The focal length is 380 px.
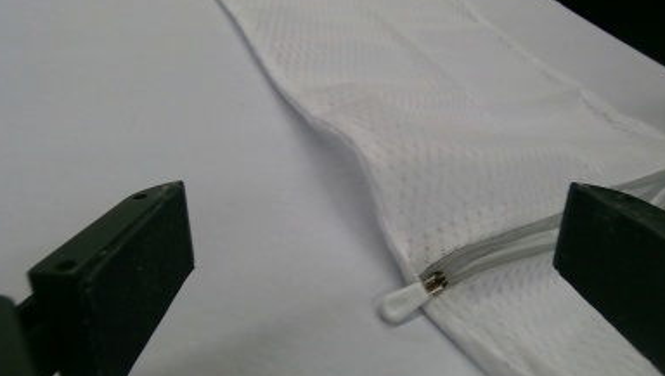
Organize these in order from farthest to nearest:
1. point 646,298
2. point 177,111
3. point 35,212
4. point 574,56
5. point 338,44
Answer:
point 574,56 > point 338,44 > point 177,111 > point 35,212 > point 646,298

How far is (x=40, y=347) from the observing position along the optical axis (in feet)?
0.176

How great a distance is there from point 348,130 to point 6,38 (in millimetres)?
202

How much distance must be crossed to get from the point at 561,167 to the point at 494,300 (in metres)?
0.131

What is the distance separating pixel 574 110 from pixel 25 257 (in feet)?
1.272

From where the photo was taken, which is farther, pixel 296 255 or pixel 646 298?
pixel 296 255

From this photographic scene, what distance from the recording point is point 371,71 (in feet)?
0.936

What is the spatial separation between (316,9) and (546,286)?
279mm

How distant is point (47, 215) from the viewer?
15.2 cm

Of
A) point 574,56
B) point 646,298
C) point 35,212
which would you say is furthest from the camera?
point 574,56

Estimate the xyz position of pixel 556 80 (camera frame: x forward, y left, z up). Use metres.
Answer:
(0.357, -0.215, 0.103)

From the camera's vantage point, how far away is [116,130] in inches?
7.45

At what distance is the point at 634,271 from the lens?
6.9 cm

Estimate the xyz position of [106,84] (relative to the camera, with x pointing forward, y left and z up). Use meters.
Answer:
(0.209, 0.126, 0.058)

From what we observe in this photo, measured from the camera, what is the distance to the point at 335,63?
279mm

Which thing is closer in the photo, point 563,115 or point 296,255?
point 296,255

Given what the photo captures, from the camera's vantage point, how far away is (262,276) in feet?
0.517

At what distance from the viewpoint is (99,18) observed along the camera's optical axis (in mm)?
247

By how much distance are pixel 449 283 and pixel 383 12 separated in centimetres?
28.8

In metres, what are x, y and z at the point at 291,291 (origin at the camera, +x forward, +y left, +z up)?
(0.156, 0.017, -0.043)

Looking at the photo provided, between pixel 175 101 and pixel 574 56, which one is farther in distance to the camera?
pixel 574 56

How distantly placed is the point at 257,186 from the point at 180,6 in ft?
0.594

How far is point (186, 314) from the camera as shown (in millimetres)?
140
